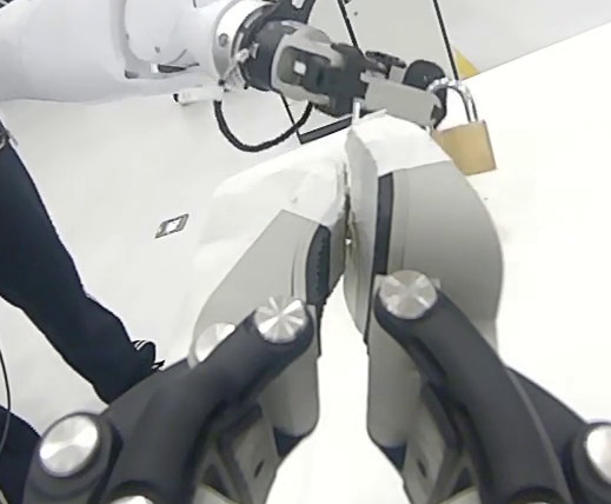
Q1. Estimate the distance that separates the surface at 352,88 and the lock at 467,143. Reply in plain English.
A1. I'd say 9.3 cm.

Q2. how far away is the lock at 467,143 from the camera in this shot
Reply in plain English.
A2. 39.4 cm.

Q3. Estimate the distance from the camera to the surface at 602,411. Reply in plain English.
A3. Maybe 25.5 cm.

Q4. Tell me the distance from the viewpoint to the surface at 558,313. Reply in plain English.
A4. It's about 30.7 cm away.

